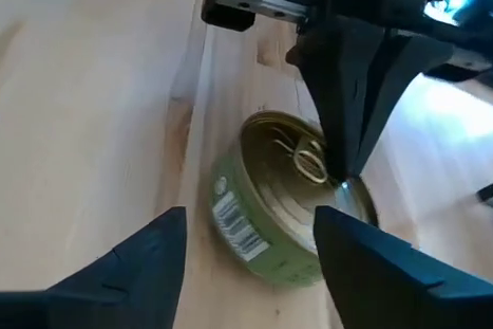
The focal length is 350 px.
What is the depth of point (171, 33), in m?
0.24
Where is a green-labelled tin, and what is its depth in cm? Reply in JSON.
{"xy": [271, 186], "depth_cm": 15.2}
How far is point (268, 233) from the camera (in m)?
0.14
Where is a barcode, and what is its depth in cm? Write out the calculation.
Pixel: (239, 231)
Edges: (219, 201), (256, 255)
Span in pixels = sqrt((256 - 219)^2 + (255 - 201)^2) = 65 px
Physical span ≈ 2.9 cm
Depth = focal length * physical span / span in pixels = 350 * 2.9 / 65 = 15.6 cm
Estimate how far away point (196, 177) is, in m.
0.18
